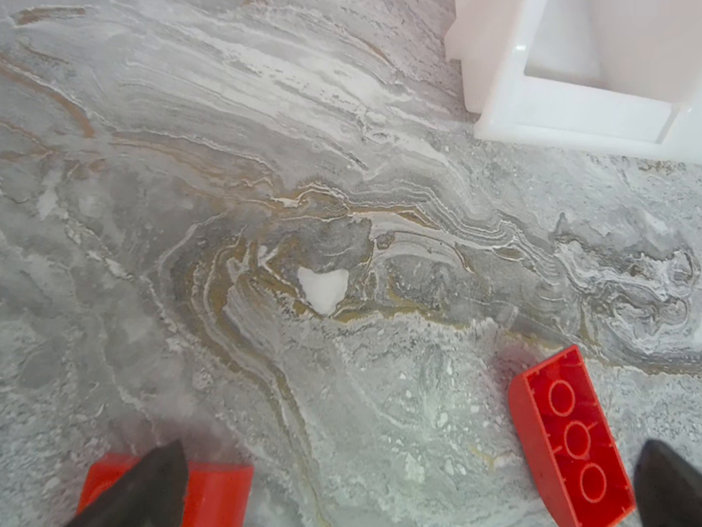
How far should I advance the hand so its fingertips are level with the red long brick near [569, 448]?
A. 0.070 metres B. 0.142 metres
A. 0.070 metres

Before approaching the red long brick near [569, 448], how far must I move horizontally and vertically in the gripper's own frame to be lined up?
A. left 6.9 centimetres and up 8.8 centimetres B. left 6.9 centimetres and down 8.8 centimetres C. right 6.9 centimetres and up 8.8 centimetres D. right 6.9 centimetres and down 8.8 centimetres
D. right 6.9 centimetres and down 8.8 centimetres

